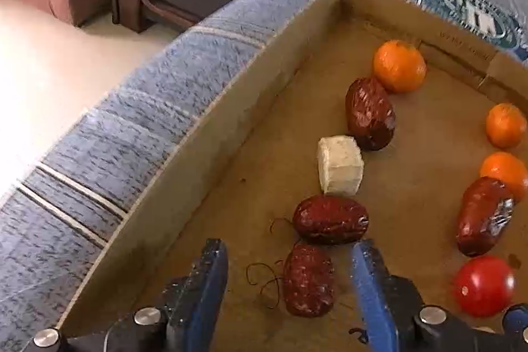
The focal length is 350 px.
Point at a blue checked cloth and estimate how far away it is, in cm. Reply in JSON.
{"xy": [23, 189], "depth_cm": 13.3}
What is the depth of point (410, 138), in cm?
20.0
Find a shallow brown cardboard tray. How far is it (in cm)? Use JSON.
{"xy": [201, 126], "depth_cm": 13.6}
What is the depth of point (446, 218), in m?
0.173
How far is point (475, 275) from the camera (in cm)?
13.7
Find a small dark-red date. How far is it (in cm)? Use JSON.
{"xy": [308, 279], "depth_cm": 12.7}
